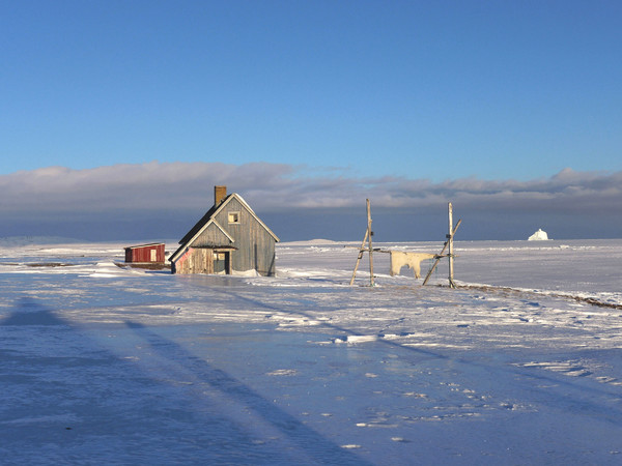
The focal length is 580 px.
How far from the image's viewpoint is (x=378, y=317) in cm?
1734

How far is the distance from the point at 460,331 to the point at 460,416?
7527mm

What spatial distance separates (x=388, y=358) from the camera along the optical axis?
10961 millimetres

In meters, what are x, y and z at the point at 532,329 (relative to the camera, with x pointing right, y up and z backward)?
(5.75, -2.52, -15.05)

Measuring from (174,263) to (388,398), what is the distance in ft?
107

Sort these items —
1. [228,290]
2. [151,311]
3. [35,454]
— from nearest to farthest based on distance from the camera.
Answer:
[35,454]
[151,311]
[228,290]

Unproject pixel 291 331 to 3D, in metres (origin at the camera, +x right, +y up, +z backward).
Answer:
(-0.47, -2.45, -14.34)

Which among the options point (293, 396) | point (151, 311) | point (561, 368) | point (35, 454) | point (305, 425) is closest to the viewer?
point (35, 454)

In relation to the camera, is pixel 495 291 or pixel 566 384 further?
pixel 495 291

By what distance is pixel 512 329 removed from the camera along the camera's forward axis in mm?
15031

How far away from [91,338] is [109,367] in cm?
342

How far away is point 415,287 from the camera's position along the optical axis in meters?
30.2

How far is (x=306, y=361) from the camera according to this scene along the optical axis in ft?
34.8

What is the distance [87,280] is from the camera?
32.7m

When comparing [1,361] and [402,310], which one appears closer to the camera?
[1,361]

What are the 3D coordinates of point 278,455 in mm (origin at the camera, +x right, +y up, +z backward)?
(-331, -2252, -5867)

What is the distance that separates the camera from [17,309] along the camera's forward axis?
18688 mm

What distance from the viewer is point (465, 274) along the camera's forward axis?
152ft

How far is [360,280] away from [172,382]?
27.8 m

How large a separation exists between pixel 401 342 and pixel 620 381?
4725mm

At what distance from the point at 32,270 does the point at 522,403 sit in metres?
44.5

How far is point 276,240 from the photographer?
132 feet

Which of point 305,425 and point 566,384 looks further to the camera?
point 566,384
